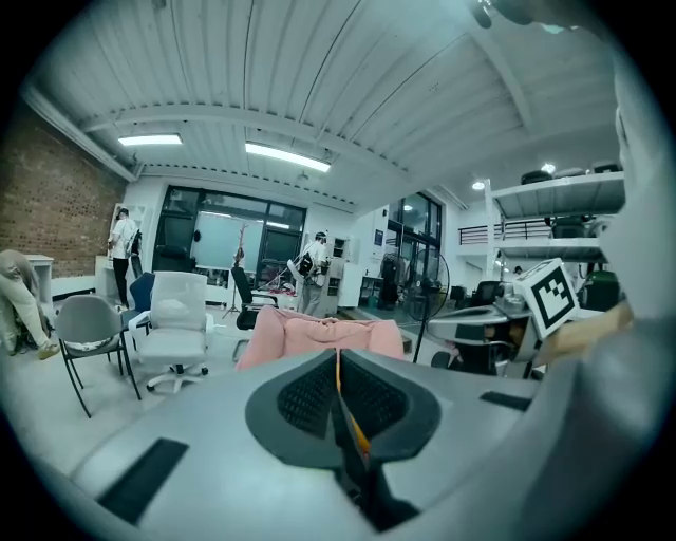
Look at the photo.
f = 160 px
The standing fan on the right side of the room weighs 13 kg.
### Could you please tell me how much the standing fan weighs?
13 kg

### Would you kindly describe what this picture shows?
A wide fisheye view past a dark gripper shows a bright room with a brick wall, several chairs, shelving and a few people in the background.

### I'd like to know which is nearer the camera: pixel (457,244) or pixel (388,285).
Pixel (388,285).

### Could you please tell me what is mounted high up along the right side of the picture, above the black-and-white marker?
It is a set of pale shelves with items stored on them.

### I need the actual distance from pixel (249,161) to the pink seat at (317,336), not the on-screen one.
3.4 m.

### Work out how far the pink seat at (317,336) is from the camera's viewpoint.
0.7 m.

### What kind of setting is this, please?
A large indoor workspace

